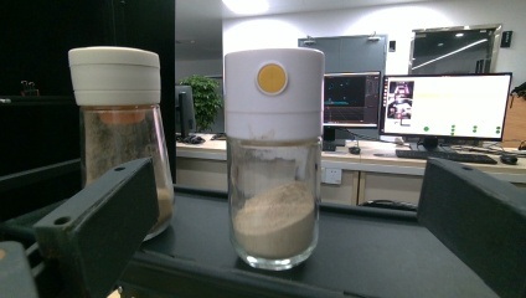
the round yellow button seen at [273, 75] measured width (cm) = 1.5
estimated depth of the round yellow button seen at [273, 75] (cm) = 15.0
